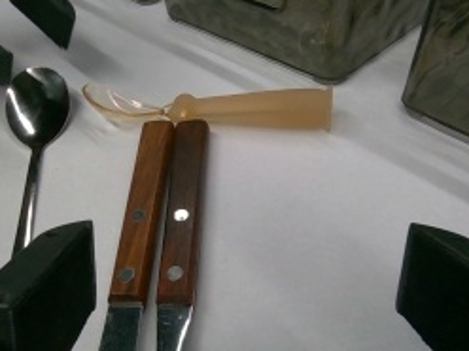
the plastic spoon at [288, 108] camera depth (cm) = 19
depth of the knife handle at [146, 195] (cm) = 17
